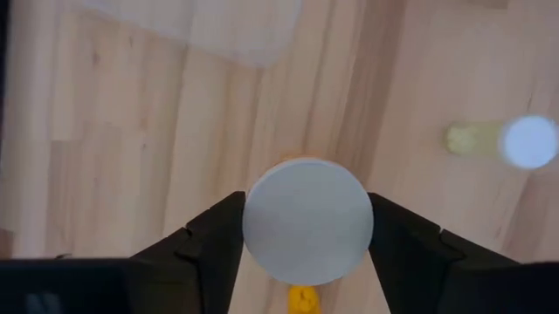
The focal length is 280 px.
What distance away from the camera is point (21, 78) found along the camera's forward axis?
0.643 feet

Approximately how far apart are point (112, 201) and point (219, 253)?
17.1cm

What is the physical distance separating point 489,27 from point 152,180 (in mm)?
248

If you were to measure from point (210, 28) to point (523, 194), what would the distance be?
241 millimetres

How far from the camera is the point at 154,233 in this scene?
0.21 metres

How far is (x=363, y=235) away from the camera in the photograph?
8.9 centimetres

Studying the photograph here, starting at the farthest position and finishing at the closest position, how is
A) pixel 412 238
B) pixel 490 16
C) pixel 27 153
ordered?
pixel 27 153, pixel 490 16, pixel 412 238

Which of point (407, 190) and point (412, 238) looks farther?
point (407, 190)

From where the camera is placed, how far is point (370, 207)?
0.09 metres

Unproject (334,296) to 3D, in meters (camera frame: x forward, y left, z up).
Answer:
(0.197, -0.037, -0.096)

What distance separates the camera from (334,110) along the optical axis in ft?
0.62

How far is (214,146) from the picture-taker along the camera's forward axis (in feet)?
0.65

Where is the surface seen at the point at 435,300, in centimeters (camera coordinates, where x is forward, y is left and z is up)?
(6.4, -3.5, -3.2)

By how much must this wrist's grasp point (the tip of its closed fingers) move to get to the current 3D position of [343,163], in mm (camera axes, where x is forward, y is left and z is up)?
(81, -32, 17)

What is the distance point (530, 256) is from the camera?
0.20 m

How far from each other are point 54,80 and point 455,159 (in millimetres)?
282

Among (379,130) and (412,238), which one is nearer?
(412,238)

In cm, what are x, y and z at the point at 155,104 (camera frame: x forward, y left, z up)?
(19.6, 8.8, 3.9)

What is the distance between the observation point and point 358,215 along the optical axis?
0.288 ft

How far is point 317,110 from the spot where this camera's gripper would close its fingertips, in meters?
0.10

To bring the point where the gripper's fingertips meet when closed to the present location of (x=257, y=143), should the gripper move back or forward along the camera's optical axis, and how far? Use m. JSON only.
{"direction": "forward", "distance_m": 0.087}

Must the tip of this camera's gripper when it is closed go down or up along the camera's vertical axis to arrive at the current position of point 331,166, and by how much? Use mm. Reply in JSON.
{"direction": "up", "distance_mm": 17}

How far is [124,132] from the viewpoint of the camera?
0.656 ft

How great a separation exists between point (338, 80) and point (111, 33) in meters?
0.16

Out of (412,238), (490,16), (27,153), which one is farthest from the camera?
(27,153)

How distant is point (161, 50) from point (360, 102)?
0.456ft

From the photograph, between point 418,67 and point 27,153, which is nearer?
point 418,67
